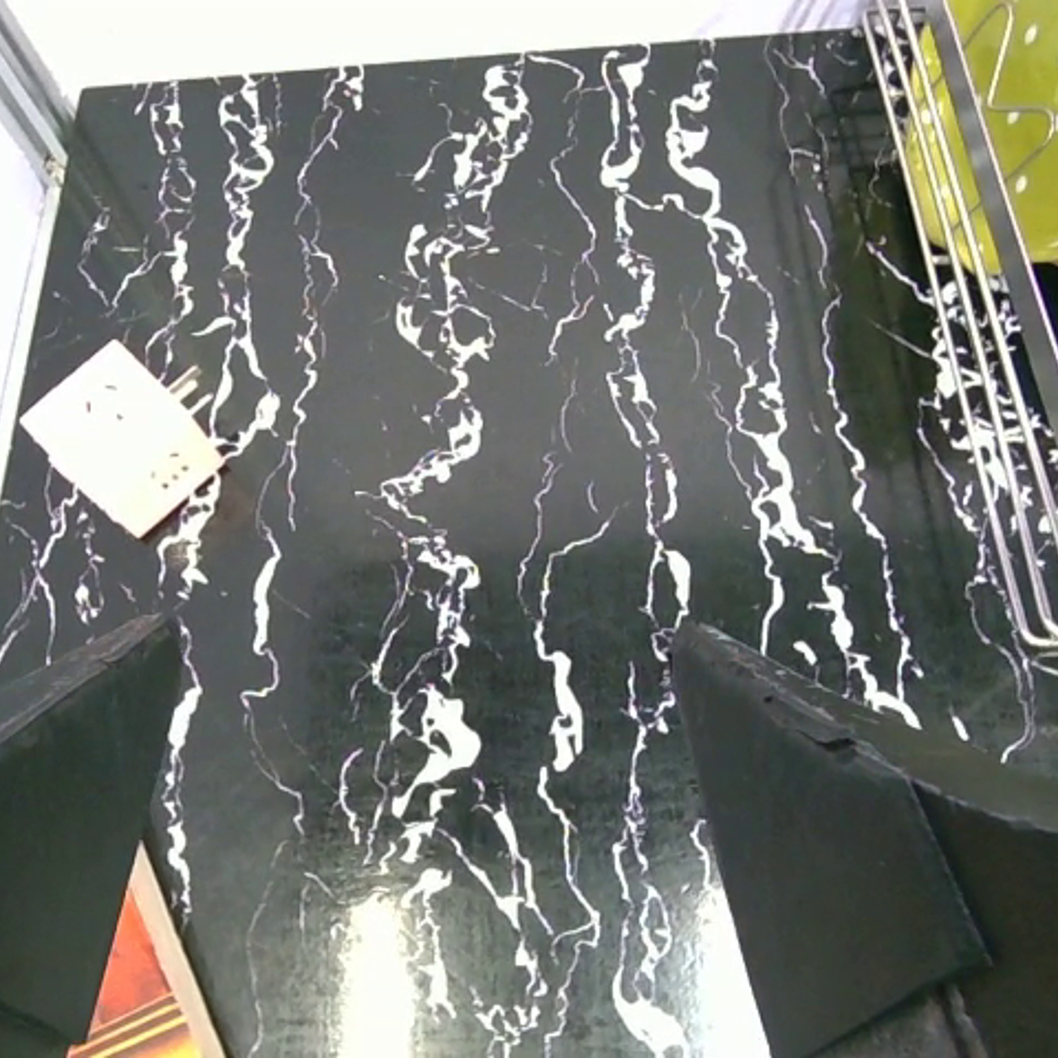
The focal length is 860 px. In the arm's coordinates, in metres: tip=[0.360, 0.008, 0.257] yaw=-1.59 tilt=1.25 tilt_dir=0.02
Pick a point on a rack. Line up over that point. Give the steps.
Rack: pixel (1019, 422)
Spot straight below the gripper: (487, 791)
Offset right in the image ≈ 0.240 m
Offset up in the image ≈ 0.155 m
Image right, in the arm's axes = (cos(yaw), sin(yaw)) = (cos(-1.59), sin(-1.59)) = (-0.019, -1.000)
Image up, in the arm's axes = (-sin(yaw), cos(yaw)) = (1.000, -0.019)
Move = offset right · image right + offset up · image up = 0.240 · (-0.019, -1.000) + 0.155 · (1.000, -0.019) = (0.150, -0.243) m
Goal = tip + move = (0.360, 0.008) + (0.150, -0.243) = (0.510, -0.235) m
Length of the move = √(0.150² + (-0.243)²) = 0.286 m
Lined up before moving (within 0.02 m)? 0.286 ≥ 0.02, so no
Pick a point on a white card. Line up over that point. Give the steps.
White card: pixel (128, 437)
Spot straight below the gripper: (487, 791)
Offset right in the image ≈ -0.160 m
Offset up in the image ≈ 0.151 m
Image right, in the arm's axes = (cos(yaw), sin(yaw)) = (cos(-1.59), sin(-1.59)) = (-0.019, -1.000)
Image up, in the arm's axes = (-sin(yaw), cos(yaw)) = (1.000, -0.019)
Move = offset right · image right + offset up · image up = -0.160 · (-0.019, -1.000) + 0.151 · (1.000, -0.019) = (0.154, 0.157) m
Goal = tip + move = (0.360, 0.008) + (0.154, 0.157) = (0.514, 0.165) m
Length of the move = √(0.154² + 0.157²) = 0.220 m
Lined up before moving (within 0.02 m)? 0.220 ≥ 0.02, so no
